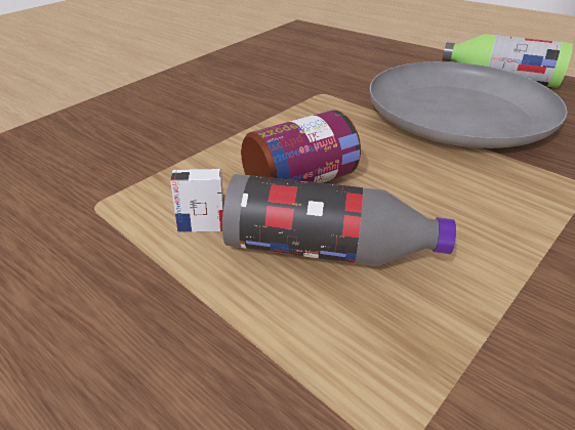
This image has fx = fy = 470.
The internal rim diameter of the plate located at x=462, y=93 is 243 mm.
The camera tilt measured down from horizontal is 39°.
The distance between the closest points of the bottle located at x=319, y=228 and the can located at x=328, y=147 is 10 mm.
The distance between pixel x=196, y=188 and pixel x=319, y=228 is 119 mm.
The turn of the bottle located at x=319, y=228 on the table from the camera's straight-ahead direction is 83°.
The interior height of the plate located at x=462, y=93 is 28 mm.
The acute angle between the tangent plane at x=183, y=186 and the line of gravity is 0°.
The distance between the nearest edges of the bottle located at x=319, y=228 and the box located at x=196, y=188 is 11 mm.
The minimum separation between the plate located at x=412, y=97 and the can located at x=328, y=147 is 105 mm.
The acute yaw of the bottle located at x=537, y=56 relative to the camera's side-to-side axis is 22°.
